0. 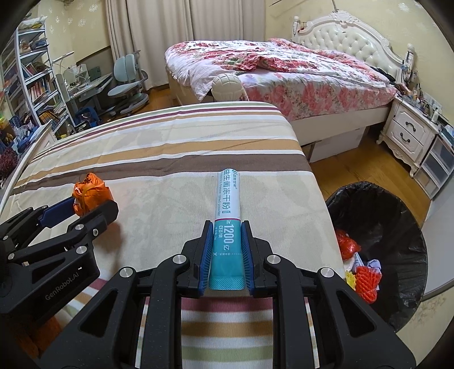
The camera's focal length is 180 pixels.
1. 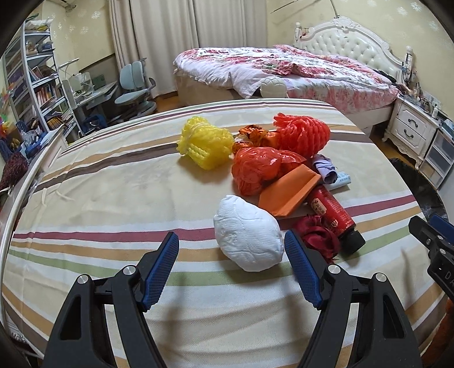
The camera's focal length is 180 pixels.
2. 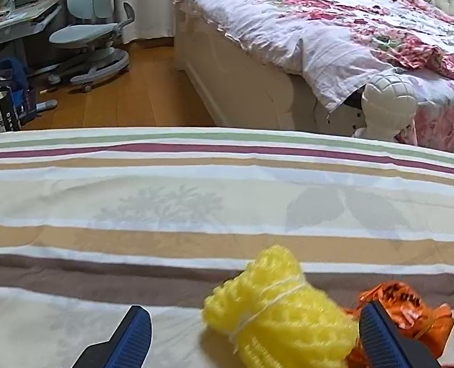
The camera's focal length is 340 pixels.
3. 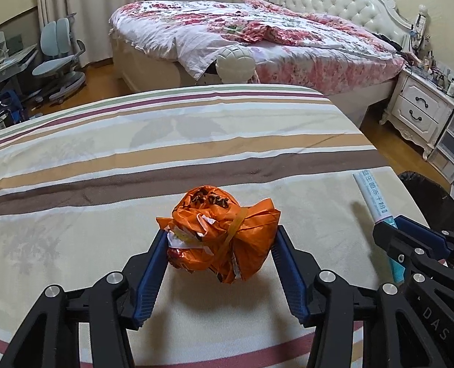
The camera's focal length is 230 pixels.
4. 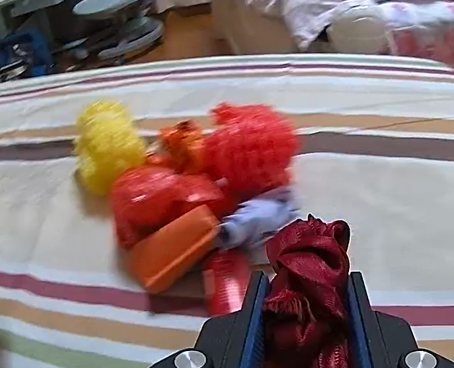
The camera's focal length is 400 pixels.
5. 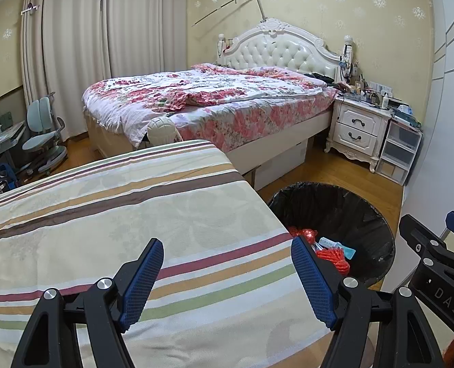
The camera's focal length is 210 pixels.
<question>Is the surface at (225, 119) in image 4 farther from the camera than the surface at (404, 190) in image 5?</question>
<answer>No.</answer>
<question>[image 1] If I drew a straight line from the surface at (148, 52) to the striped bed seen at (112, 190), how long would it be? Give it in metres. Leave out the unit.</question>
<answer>2.665</answer>
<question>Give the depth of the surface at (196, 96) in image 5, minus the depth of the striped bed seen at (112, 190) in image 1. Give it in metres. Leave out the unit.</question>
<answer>0.554</answer>
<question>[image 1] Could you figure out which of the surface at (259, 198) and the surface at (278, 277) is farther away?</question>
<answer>surface at (259, 198)</answer>
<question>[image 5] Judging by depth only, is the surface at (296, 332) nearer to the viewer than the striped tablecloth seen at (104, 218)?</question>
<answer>Yes.</answer>
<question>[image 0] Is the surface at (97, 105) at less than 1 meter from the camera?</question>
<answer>No.</answer>
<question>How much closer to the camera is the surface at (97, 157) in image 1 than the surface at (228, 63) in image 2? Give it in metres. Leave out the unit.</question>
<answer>0.930</answer>
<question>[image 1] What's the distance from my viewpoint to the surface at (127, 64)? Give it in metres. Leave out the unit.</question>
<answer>1.775</answer>
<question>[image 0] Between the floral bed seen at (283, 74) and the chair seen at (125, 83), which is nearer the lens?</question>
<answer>floral bed</answer>
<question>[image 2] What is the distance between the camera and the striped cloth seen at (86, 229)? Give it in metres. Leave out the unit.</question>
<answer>0.221</answer>
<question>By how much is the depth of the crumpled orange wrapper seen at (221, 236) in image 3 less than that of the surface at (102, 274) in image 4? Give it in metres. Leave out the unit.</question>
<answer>0.129</answer>
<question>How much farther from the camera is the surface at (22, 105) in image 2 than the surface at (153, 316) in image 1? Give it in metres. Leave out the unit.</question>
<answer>1.431</answer>
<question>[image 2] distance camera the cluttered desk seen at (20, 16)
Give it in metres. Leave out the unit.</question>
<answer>1.436</answer>
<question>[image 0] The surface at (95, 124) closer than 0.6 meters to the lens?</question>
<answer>No.</answer>
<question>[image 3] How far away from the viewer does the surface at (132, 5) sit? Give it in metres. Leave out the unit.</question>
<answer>1.204</answer>
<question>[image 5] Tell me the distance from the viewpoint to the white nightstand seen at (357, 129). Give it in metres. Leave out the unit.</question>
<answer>1.485</answer>
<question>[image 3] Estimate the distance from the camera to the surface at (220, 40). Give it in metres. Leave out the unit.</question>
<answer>0.492</answer>
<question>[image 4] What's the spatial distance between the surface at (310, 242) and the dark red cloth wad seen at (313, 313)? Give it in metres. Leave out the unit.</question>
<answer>0.021</answer>
